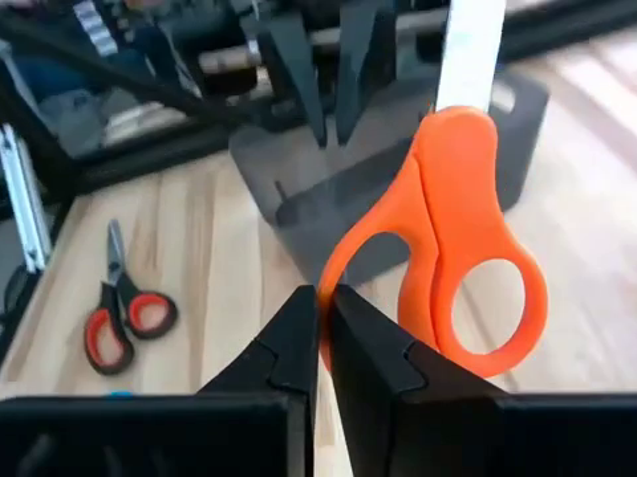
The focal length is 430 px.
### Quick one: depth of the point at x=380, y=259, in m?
0.303

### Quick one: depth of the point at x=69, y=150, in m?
0.495

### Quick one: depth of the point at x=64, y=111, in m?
0.497

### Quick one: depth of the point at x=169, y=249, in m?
0.400

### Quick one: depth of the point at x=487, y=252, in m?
0.121

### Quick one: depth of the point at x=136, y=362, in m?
0.320

